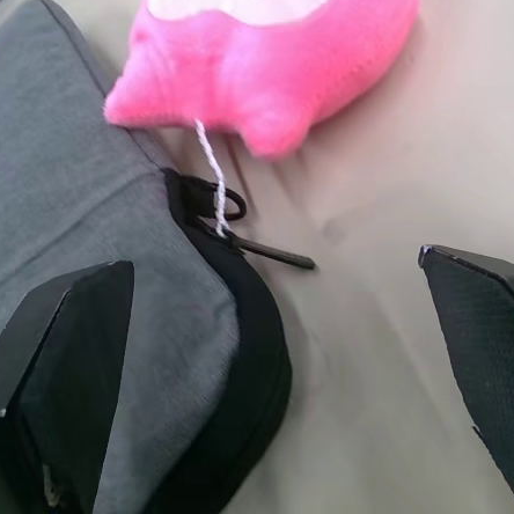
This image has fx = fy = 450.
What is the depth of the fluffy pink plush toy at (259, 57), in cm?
15.2
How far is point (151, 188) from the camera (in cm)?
14.3
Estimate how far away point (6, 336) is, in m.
0.065
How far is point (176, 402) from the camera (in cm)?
11.2
